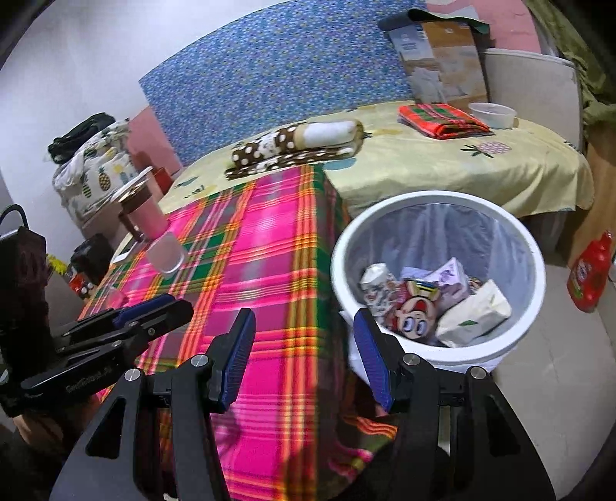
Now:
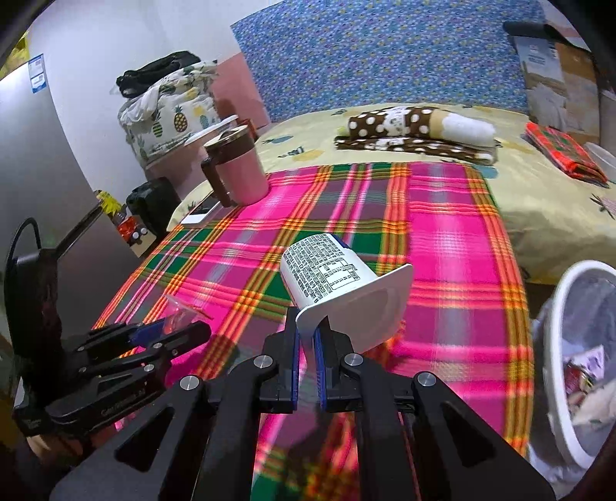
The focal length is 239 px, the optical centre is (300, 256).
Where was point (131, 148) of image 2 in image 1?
[67, 211]
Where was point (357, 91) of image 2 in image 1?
[251, 122]
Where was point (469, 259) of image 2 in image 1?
[276, 229]
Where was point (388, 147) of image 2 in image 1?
[266, 168]
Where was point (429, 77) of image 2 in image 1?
[312, 93]
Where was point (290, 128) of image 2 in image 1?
[197, 169]
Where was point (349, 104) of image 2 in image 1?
[246, 135]
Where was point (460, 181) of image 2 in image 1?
[293, 179]
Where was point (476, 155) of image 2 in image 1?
[338, 152]
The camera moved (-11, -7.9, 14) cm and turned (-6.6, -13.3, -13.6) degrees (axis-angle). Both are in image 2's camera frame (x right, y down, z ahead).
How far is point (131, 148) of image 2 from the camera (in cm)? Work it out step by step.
Match in image 1: (67, 211)
Lens distortion: too large to triangulate
Depth by eye: about 104.5 cm
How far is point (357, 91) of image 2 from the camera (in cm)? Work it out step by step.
Match in image 1: (251, 122)
Lens distortion: too large to triangulate
Depth by eye: about 105.3 cm
